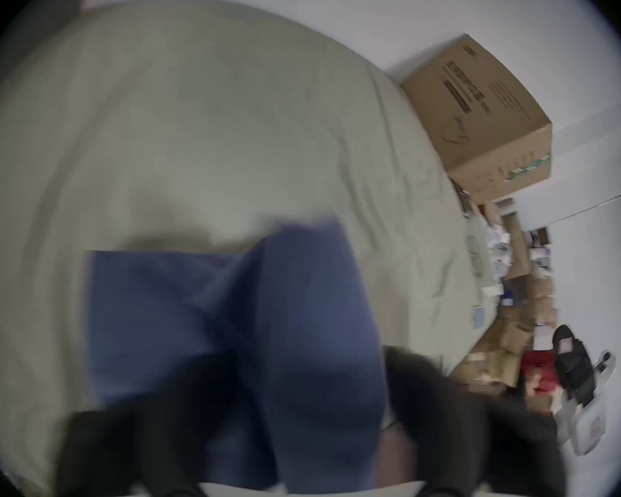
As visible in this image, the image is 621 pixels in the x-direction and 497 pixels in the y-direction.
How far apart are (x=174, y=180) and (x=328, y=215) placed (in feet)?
0.545

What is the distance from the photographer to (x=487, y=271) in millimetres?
574

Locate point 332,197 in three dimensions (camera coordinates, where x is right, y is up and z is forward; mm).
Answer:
(27, 63, 258)

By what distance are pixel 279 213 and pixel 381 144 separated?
0.982 ft

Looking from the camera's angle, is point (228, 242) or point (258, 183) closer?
point (228, 242)

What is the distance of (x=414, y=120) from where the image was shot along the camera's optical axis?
610mm

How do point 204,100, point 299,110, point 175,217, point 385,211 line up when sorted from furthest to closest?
point 385,211
point 299,110
point 204,100
point 175,217

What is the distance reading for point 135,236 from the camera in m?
0.129

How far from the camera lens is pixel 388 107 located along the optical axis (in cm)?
49.1

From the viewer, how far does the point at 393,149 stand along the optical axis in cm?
40.9

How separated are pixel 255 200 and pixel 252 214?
15mm

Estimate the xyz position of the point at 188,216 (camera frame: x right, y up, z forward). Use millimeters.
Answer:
(-101, 28, 158)

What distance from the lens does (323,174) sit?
0.259 m

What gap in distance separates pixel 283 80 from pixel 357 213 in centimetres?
24.6

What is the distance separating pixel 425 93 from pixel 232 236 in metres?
1.068

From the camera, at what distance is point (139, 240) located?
131 mm

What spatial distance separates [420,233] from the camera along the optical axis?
1.253ft

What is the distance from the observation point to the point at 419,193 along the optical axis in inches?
16.78

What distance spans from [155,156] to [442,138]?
91.8 centimetres

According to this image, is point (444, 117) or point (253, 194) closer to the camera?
point (253, 194)

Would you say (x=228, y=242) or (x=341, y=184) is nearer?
(x=228, y=242)

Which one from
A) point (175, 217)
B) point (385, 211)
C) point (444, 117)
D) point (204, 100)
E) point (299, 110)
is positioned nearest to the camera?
point (175, 217)

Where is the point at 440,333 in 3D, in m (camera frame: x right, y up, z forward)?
(0.272, -0.174, 0.368)
